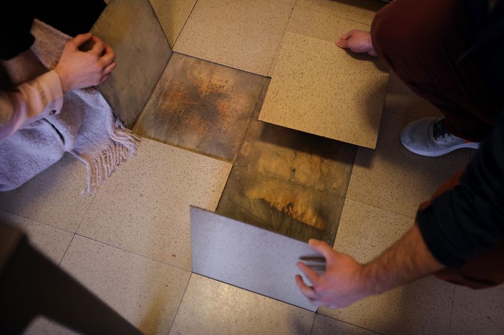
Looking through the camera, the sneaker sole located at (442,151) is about one hundred twenty-six centimetres away.
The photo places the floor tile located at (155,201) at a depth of one hundred twenty-four centimetres.
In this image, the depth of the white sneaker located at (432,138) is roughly one hundred twenty-five centimetres.
